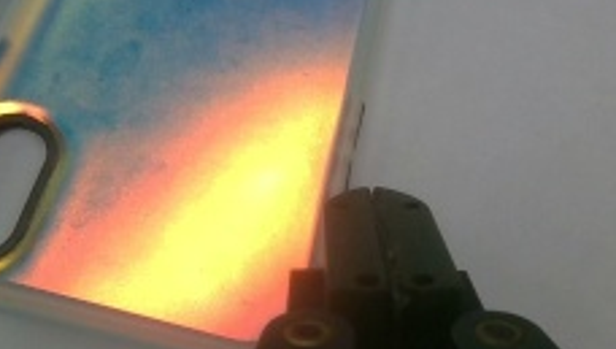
Depth check: is the spot at pixel [379, 344] in front of the spot at pixel [484, 182] from the camera's point of view? Return a boolean.
True
For the log: distance between the spot at pixel [484, 182] and the spot at pixel [77, 98] (mm)? Number only.
85
how far away is the spot at pixel [77, 98] from the camera in this shot
Report lengths in mm. Number only.
117
How far away does the unlabelled phone case near [187, 82] sit from the point where this was shot (mm)? Number only.
122
Where along the depth axis is the spot at pixel [160, 201], counting from the camera (mm)? Number only.
112
